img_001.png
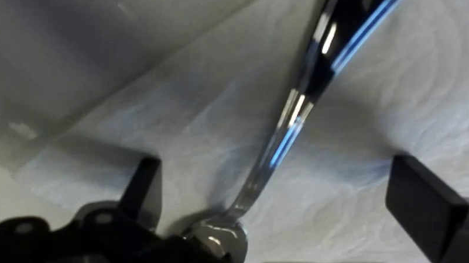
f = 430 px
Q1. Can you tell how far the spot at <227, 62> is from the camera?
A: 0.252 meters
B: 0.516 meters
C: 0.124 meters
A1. C

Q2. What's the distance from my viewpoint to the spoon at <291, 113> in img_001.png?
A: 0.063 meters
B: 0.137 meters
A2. B

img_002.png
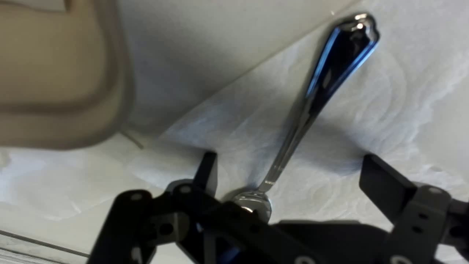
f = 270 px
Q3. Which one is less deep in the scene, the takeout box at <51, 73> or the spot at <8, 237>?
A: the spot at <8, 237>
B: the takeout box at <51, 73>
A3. B

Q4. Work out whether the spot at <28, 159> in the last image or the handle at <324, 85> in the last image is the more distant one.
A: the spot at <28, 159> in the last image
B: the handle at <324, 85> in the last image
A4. A

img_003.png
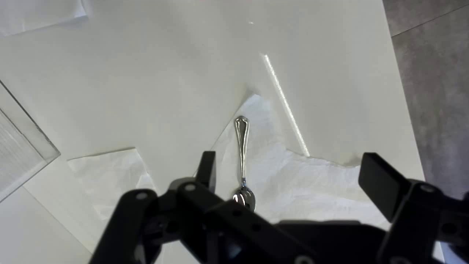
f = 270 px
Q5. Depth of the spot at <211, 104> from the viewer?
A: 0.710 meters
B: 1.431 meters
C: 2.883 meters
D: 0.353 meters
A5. D

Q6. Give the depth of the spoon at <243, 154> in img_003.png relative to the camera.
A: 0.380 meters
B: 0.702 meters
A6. A

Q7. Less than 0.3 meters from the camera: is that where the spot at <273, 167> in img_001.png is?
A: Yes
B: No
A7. A

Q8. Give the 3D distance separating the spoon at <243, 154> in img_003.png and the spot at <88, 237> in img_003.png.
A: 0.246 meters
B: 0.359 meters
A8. B

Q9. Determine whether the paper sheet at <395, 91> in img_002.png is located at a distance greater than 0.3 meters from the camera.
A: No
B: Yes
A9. A

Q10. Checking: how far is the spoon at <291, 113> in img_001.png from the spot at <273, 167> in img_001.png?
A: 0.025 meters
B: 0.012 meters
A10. A

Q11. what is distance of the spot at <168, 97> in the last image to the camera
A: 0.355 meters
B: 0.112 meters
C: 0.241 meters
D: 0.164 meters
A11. A

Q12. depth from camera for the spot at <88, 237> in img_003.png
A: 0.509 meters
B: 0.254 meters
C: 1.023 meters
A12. A

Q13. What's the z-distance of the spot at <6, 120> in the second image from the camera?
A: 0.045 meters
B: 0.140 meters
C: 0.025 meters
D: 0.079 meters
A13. B

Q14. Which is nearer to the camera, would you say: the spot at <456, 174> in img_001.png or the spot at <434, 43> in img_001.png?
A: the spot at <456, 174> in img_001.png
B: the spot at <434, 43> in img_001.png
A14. B

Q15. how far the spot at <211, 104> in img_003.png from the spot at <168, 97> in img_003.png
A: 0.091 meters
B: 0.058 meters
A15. B

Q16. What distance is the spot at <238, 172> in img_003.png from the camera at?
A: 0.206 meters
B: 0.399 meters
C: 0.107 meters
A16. B

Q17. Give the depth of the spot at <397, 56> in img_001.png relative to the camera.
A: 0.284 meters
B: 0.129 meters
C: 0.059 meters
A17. B

